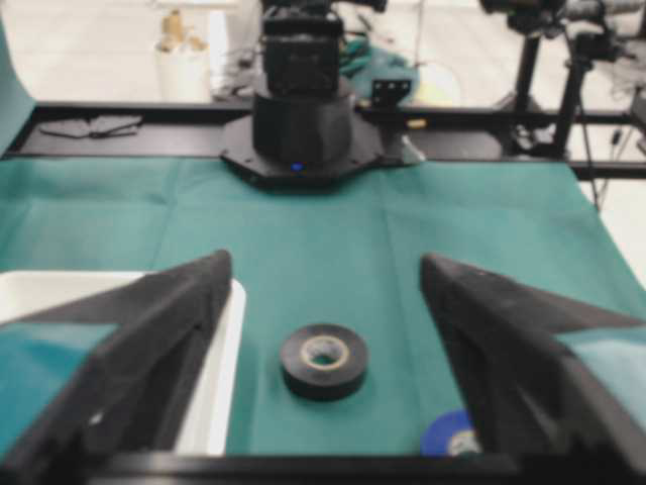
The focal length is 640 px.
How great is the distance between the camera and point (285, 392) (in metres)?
0.499

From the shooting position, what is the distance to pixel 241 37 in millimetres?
2650

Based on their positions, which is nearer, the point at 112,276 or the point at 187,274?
the point at 187,274

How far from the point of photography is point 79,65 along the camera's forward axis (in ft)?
9.846

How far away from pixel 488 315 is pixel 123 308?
6.4 centimetres

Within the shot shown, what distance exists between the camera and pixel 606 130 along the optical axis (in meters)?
0.967

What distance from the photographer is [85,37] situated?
3.376 meters

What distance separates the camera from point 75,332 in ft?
0.329

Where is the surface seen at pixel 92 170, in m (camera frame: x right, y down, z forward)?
(-0.274, -0.084, 0.796)

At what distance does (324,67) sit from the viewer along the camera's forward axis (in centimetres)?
72.5

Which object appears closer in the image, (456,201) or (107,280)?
(107,280)

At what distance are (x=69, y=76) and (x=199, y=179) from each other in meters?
2.385

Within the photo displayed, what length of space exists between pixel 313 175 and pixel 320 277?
0.564 feet

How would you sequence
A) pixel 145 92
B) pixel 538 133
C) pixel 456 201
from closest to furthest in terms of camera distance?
pixel 456 201
pixel 538 133
pixel 145 92

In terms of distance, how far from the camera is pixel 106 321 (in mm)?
107

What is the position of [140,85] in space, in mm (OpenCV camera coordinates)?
(-752, -664, 2795)

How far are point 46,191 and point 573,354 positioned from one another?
2.450 ft

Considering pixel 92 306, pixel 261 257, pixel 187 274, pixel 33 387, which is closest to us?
pixel 33 387

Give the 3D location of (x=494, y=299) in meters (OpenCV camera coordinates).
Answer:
(0.033, 0.011, 0.117)

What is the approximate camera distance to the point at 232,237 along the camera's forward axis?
67.9 cm

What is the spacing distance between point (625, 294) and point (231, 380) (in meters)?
0.393

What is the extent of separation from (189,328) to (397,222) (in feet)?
1.983

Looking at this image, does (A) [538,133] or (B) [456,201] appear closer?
(B) [456,201]
